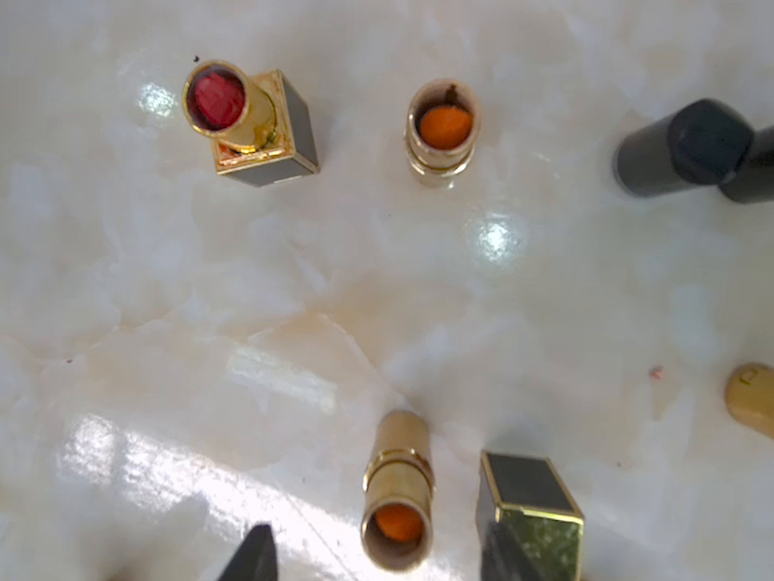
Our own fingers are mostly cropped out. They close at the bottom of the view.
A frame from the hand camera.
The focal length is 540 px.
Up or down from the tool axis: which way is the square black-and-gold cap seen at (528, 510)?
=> down
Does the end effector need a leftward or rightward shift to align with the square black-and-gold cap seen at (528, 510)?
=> right
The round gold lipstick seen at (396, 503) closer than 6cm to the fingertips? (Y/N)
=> Y
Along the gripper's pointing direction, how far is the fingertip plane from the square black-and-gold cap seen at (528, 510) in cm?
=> 3.5cm
